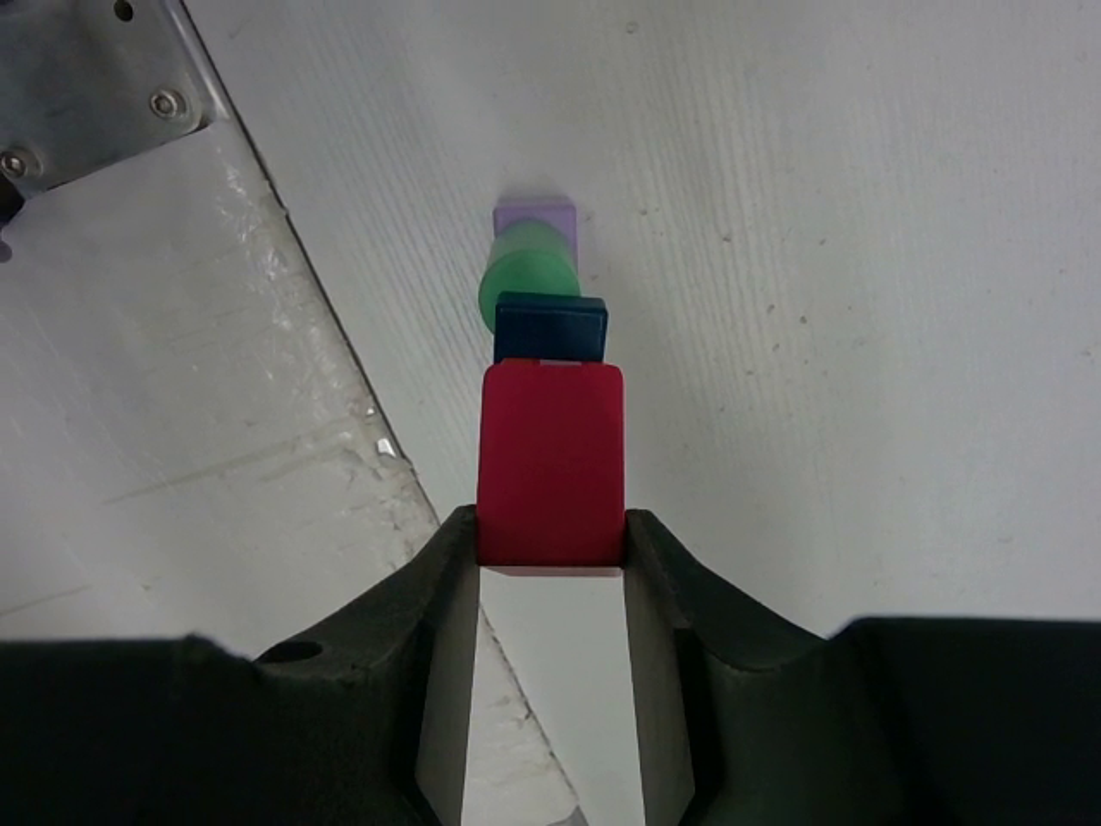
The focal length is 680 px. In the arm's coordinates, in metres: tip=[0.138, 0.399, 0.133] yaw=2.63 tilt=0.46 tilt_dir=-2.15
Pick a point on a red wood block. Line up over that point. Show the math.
Red wood block: pixel (553, 417)
Going straight down, the gripper lands at: (557, 505)
Offset right in the image ≈ -0.001 m
Offset up in the image ≈ 0.021 m
Image right, in the arm's axes = (cos(yaw), sin(yaw)) = (cos(2.63), sin(2.63)) = (-0.872, 0.490)
Image up, in the arm's axes = (-sin(yaw), cos(yaw)) = (-0.490, -0.872)
Move = offset right × image right + offset up × image up = -0.001 × (-0.872, 0.490) + 0.021 × (-0.490, -0.872) = (-0.009, -0.019) m
Target = tip + move = (0.138, 0.399) + (-0.009, -0.019) = (0.129, 0.380) m
Length of the move = √((-0.009)² + (-0.019)²) = 0.021 m
Lined up to begin with (within 0.02 m)? 0.021 ≥ 0.02, so no
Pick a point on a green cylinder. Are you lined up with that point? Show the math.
Green cylinder: pixel (528, 253)
Going straight down, the gripper lands at: (557, 505)
Offset right in the image ≈ -0.006 m
Offset up in the image ≈ 0.044 m
Image right, in the arm's axes = (cos(yaw), sin(yaw)) = (cos(2.63), sin(2.63)) = (-0.872, 0.490)
Image up, in the arm's axes = (-sin(yaw), cos(yaw)) = (-0.490, -0.872)
Move = offset right × image right + offset up × image up = -0.006 × (-0.872, 0.490) + 0.044 × (-0.490, -0.872) = (-0.016, -0.041) m
Target = tip + move = (0.138, 0.399) + (-0.016, -0.041) = (0.122, 0.358) m
Length of the move = √((-0.016)² + (-0.041)²) = 0.044 m
Lined up (within 0.02 m)? 0.044 ≥ 0.02, so no
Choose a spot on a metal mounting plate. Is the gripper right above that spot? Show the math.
Metal mounting plate: pixel (86, 64)
Going straight down, the gripper lands at: (557, 505)
Offset right in the image ≈ -0.155 m
Offset up in the image ≈ 0.095 m
Image right, in the arm's axes = (cos(yaw), sin(yaw)) = (cos(2.63), sin(2.63)) = (-0.872, 0.490)
Image up, in the arm's axes = (-sin(yaw), cos(yaw)) = (-0.490, -0.872)
Move = offset right × image right + offset up × image up = -0.155 × (-0.872, 0.490) + 0.095 × (-0.490, -0.872) = (0.089, -0.159) m
Target = tip + move = (0.138, 0.399) + (0.089, -0.159) = (0.227, 0.240) m
Length of the move = √(0.089² + (-0.159)²) = 0.182 m
Lined up (within 0.02 m)? 0.182 ≥ 0.02, so no
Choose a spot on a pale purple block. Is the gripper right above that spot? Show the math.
Pale purple block: pixel (553, 210)
Going straight down, the gripper lands at: (557, 505)
Offset right in the image ≈ 0.002 m
Offset up in the image ≈ 0.048 m
Image right, in the arm's axes = (cos(yaw), sin(yaw)) = (cos(2.63), sin(2.63)) = (-0.872, 0.490)
Image up, in the arm's axes = (-sin(yaw), cos(yaw)) = (-0.490, -0.872)
Move = offset right × image right + offset up × image up = 0.002 × (-0.872, 0.490) + 0.048 × (-0.490, -0.872) = (-0.025, -0.041) m
Target = tip + move = (0.138, 0.399) + (-0.025, -0.041) = (0.113, 0.358) m
Length of the move = √((-0.025)² + (-0.041)²) = 0.048 m
Lined up (within 0.02 m)? 0.048 ≥ 0.02, so no
